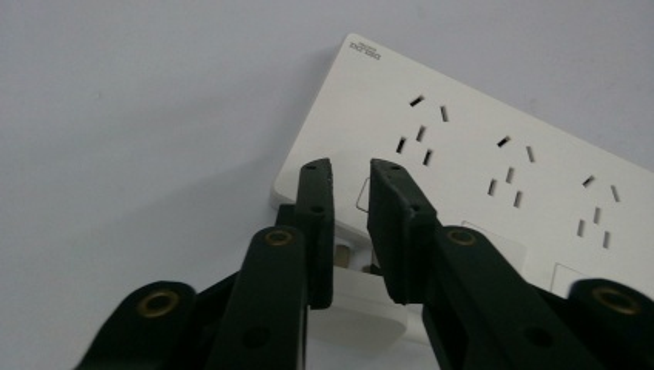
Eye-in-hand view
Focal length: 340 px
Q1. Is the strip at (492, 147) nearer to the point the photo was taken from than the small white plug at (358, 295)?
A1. no

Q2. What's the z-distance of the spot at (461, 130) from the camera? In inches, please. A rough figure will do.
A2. 6 in

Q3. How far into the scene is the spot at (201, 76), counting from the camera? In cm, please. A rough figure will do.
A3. 17 cm

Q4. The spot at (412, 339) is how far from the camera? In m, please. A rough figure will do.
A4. 0.13 m

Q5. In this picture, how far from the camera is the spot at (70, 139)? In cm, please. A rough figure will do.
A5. 15 cm

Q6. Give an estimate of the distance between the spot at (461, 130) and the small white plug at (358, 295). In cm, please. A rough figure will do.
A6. 9 cm

